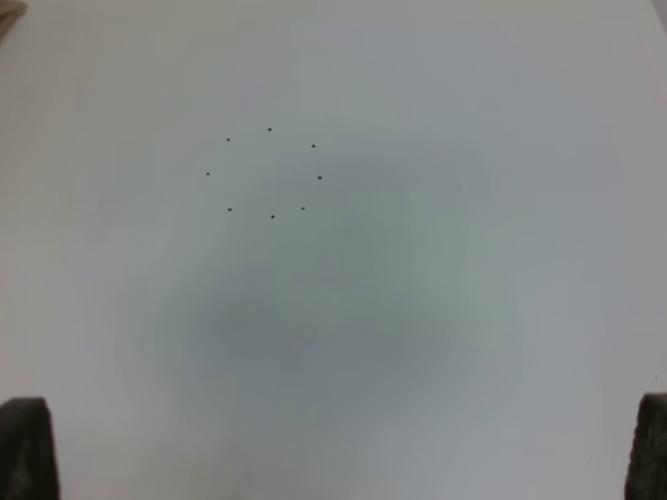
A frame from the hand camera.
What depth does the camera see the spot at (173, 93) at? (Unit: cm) 58.1 cm
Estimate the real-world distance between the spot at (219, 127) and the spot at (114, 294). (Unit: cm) 15.9 cm
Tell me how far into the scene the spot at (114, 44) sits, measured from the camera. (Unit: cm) 61.8 cm
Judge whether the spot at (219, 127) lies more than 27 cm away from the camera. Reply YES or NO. YES
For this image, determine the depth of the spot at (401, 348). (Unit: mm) 441 mm
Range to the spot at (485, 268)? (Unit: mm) 480 mm
